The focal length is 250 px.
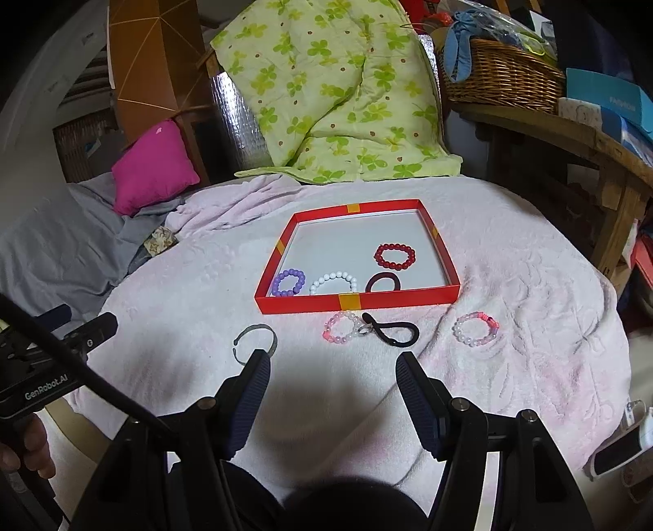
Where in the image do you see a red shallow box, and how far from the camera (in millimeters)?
[310, 304], 316 millimeters

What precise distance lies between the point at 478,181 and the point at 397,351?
2.148 feet

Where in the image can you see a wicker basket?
(502, 78)

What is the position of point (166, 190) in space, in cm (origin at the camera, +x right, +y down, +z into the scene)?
(-62.2, -37.0, 74.9)

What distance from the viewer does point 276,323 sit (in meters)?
0.325

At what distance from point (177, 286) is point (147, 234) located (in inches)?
15.40

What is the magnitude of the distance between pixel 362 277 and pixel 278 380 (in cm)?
18.1

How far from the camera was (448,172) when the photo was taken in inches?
26.32

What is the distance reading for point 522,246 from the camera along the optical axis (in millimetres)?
352

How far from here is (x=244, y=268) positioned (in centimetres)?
45.5

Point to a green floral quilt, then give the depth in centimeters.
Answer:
[334,94], 75.9 centimeters

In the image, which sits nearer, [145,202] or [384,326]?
[384,326]

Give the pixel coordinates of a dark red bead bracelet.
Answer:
[394,256]

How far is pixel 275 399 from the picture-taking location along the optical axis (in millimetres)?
245

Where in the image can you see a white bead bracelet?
(333, 282)

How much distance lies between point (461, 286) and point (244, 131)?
1.148 m

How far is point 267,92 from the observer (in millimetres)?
794

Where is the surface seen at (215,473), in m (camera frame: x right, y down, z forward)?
(-0.029, 0.047, 0.045)

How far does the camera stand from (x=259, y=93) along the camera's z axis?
0.799 meters

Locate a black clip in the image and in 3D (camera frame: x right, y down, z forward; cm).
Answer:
(391, 332), at (7.0, 5.1, 28.0)

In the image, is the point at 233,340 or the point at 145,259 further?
the point at 145,259

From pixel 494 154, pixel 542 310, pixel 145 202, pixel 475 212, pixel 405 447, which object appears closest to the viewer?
pixel 405 447

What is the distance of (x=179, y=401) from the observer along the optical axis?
257 mm
